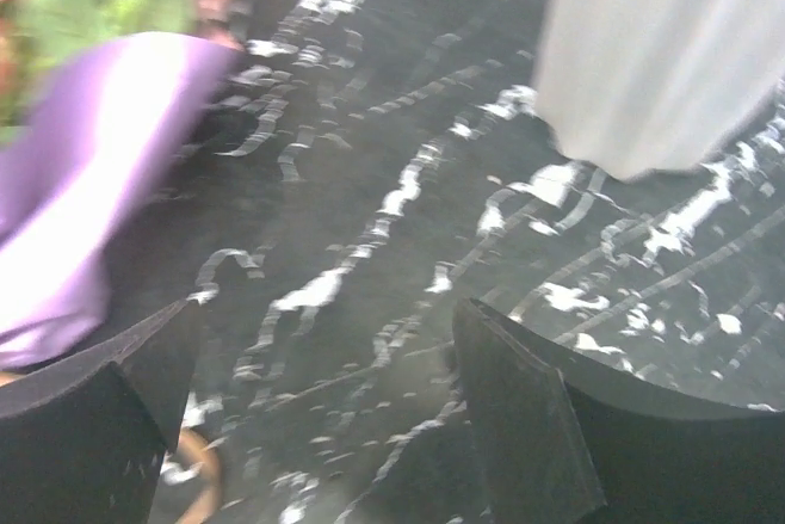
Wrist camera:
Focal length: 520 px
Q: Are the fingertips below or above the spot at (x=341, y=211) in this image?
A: The fingertips appear below the spot at (x=341, y=211) in the image.
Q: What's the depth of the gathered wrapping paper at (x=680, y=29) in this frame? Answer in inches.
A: It's about 5.4 inches away.
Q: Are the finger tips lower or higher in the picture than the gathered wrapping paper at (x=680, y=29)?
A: In the picture, the finger tips appear lower than the gathered wrapping paper at (x=680, y=29).
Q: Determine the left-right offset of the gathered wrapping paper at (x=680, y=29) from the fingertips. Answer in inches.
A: Should be 3.8 inches right.
